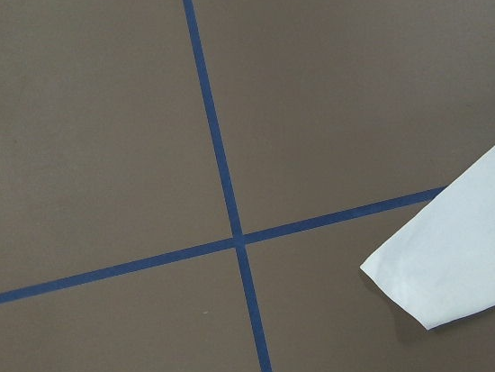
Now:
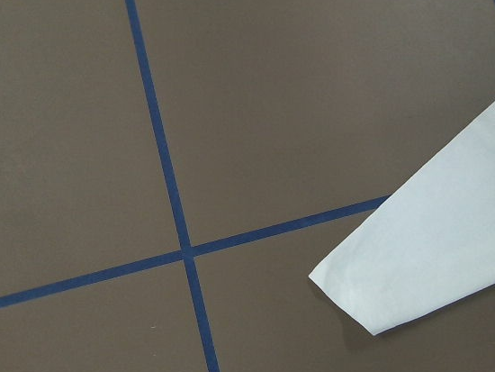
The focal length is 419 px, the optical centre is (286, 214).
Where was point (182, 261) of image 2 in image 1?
[233, 249]
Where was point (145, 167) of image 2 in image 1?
[199, 156]
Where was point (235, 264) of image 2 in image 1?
[286, 253]
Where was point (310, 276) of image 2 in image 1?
[361, 267]
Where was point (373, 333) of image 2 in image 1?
[428, 327]
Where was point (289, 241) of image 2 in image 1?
[340, 232]
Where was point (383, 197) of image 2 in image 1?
[438, 189]
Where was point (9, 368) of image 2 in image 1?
[69, 347]
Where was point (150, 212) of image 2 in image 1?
[204, 199]
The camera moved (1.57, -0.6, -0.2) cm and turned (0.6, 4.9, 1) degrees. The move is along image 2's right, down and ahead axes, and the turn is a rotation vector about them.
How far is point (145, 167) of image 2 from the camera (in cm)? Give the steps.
Match in image 1: (199, 156)
Lens distortion: small
With the camera's turn undone = (199, 156) rotated by (-0.6, -4.9, -1) degrees = (160, 161)
Disparity in x = 160 - 145 = 15 px
Pixels from centre = 160 - 286 = -126 px
Depth = (focal length * move right - pixels from centre * move ahead) / disparity = (419 * 1.57 - (-126) * (-0.2)) / 15 = (657.83 - 25.2) / 15 = 632.63 / 15 = 42.2 cm
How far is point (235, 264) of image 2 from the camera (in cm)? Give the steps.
Match in image 1: (286, 253)
Lens distortion: small
With the camera's turn undone = (286, 253) rotated by (-0.6, -4.9, -1) degrees = (251, 258)
Disparity in x = 251 - 235 = 16 px
Pixels from centre = 251 - 286 = -35 px
Depth = (focal length * move right - pixels from centre * move ahead) / disparity = (419 * 1.57 - (-35) * (-0.2)) / 16 = (657.83 - 7) / 16 = 650.83 / 16 = 40.7 cm
